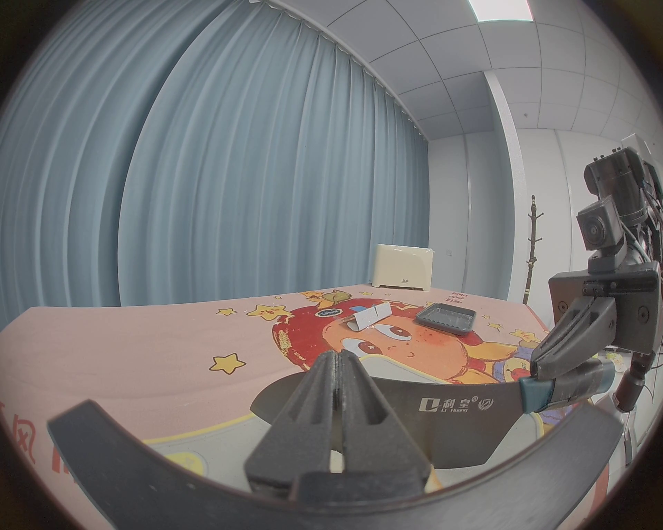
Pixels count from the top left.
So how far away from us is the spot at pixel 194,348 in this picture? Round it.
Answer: 17 centimetres
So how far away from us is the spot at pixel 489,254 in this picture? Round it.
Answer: 195 centimetres
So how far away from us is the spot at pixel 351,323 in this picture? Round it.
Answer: 30 centimetres
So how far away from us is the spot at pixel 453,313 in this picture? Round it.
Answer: 36 centimetres
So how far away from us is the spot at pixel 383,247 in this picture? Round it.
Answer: 64 centimetres
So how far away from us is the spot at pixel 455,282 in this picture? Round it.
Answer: 230 centimetres
